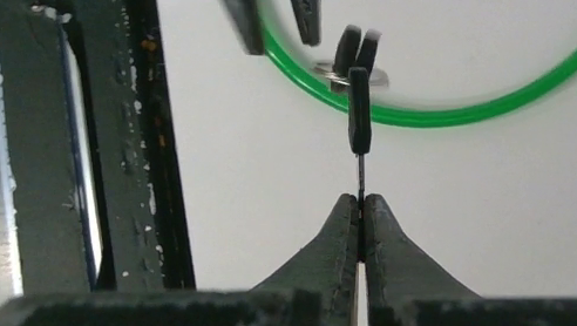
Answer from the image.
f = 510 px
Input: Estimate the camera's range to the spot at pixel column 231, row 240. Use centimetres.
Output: 38.6
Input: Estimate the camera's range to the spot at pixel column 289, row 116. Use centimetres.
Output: 37.7
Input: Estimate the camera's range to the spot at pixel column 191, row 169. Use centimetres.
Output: 39.9
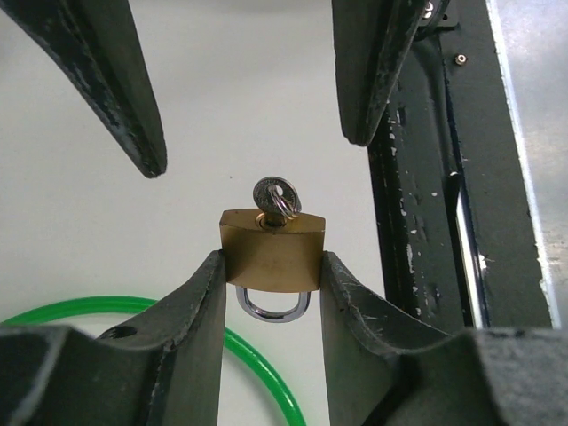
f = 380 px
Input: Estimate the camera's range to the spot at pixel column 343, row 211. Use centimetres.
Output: 31.3
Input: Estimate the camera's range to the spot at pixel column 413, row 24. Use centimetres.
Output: 7.7
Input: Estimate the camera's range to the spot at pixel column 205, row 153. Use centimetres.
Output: 30.2
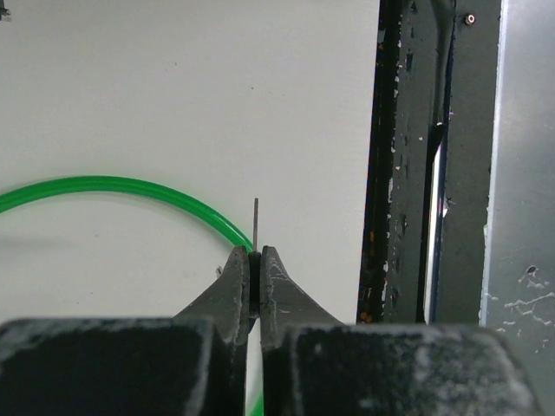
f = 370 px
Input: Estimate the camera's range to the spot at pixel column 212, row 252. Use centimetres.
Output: 30.7
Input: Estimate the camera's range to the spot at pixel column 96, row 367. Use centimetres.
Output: 3.1
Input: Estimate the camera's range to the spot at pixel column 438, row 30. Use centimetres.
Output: 36.6
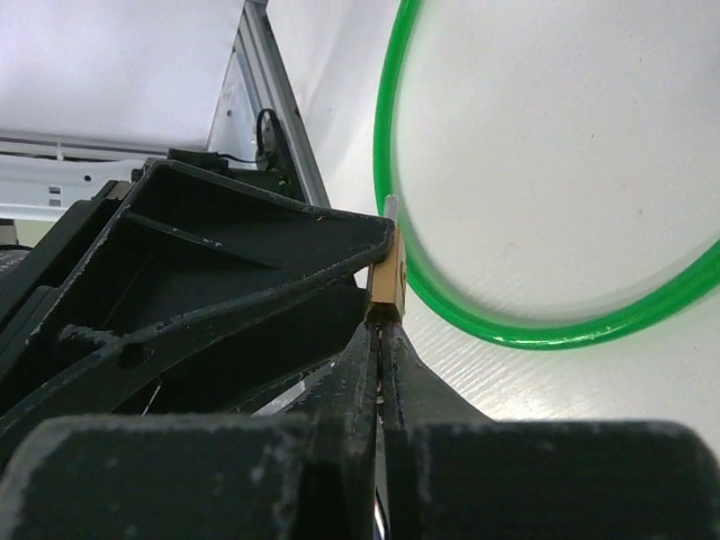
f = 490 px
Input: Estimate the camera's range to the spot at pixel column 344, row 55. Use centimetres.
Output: 43.0
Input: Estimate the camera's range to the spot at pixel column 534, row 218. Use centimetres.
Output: 25.5
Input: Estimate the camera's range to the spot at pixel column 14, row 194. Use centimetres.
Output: 40.7
